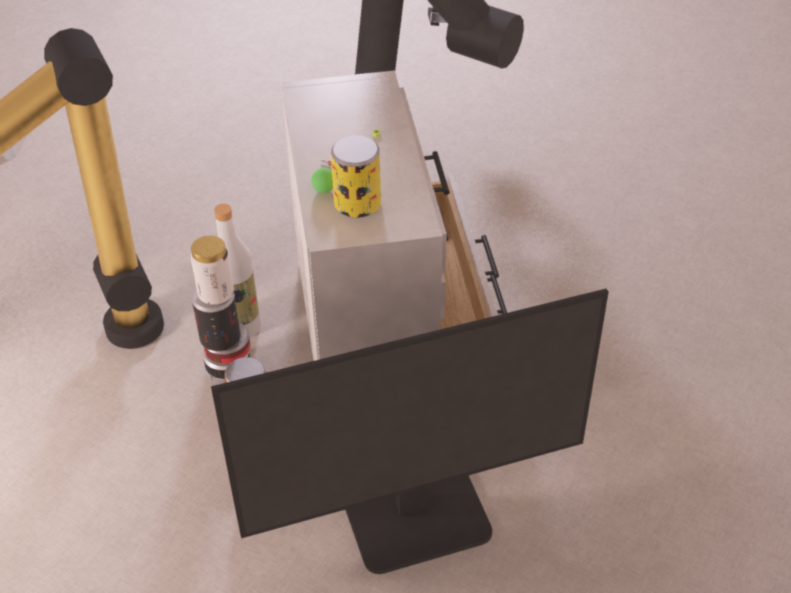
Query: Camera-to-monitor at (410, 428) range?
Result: 5.6 ft
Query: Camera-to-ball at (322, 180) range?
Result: 5.9 ft
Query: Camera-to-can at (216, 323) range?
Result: 6.5 ft
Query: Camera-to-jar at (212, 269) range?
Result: 6.2 ft
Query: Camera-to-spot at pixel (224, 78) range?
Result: 9.2 ft
